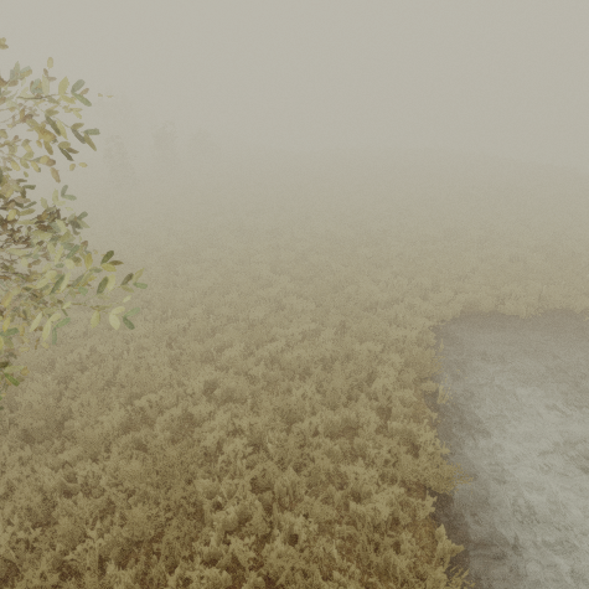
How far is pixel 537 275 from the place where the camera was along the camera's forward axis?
1323cm

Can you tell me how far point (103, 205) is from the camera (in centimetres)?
2158

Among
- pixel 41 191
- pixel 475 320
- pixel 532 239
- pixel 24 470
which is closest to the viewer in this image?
pixel 24 470

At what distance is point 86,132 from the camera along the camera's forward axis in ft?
10.2

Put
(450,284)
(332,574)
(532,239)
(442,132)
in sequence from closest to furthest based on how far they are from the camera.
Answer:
1. (332,574)
2. (450,284)
3. (532,239)
4. (442,132)

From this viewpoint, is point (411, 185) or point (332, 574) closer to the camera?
point (332, 574)

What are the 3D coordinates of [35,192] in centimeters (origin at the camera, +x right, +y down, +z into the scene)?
(-1703, -670, 2489)

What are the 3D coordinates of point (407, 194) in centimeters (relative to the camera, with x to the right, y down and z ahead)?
(666, -604, 2372)

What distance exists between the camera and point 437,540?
5.84 m

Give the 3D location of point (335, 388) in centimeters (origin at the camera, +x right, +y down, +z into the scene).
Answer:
(79, 184, 799)

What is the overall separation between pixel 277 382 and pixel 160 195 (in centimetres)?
1870

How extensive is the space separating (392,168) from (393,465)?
2765 cm

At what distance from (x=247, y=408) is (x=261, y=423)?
88 centimetres

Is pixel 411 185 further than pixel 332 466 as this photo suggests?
Yes

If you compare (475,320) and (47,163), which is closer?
(47,163)

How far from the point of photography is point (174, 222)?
18.3 m

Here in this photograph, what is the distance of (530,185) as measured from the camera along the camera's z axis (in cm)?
2578

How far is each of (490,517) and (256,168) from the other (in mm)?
30498

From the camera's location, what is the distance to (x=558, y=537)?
6.13 m

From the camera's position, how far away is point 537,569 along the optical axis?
224 inches

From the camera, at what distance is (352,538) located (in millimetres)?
5823
